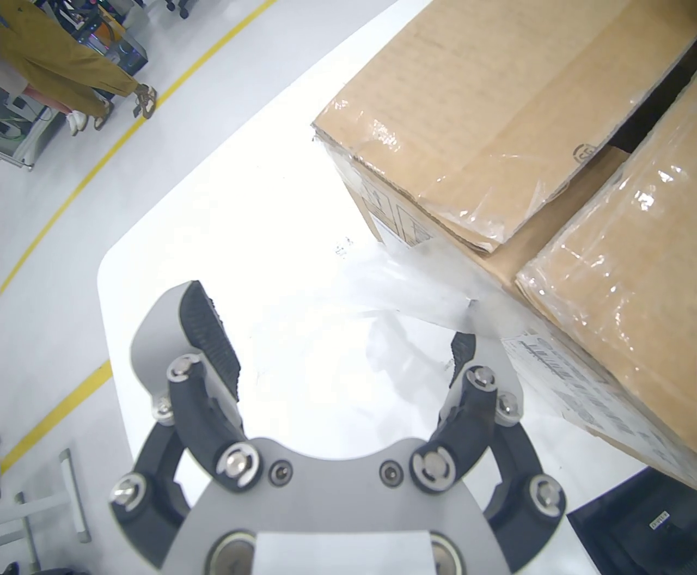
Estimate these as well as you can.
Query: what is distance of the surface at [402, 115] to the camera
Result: 4.8in
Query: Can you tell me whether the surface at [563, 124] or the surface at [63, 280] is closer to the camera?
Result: The surface at [563, 124]
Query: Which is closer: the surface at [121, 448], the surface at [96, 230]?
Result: The surface at [121, 448]
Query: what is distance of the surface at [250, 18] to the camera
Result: 60.4in
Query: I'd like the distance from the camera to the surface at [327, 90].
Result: 13.9in
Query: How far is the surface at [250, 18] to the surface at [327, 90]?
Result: 76.7in
